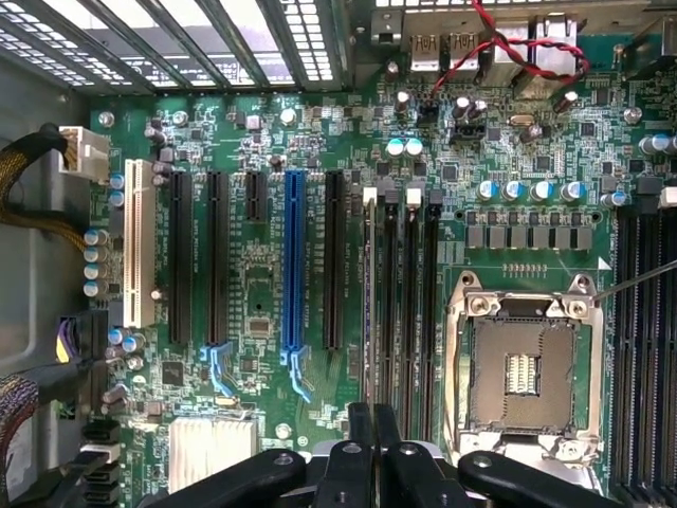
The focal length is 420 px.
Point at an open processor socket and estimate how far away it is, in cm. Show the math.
Position in the image: (524, 369)
Edges: (445, 377), (601, 381)
Apparent size = sqrt((601 - 445)^2 + (381 - 377)^2) = 156 px
Physical size: about 7.8 cm
Depth = focal length * physical size / apparent size = 420 * 7.8 / 156 = 21.0 cm
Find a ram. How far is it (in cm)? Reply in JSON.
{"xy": [367, 296], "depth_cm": 21.1}
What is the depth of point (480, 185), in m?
0.203
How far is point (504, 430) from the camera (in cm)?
20.9
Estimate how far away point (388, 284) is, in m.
0.212
